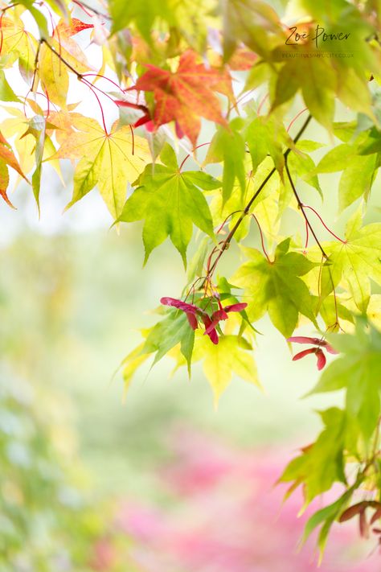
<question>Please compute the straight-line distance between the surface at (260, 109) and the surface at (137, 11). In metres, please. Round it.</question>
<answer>0.14 m</answer>
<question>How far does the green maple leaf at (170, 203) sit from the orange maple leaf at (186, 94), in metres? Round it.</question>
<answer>0.10 m</answer>
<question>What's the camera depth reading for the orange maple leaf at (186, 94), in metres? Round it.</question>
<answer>0.58 m</answer>
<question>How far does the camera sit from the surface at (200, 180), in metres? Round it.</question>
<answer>0.66 m</answer>
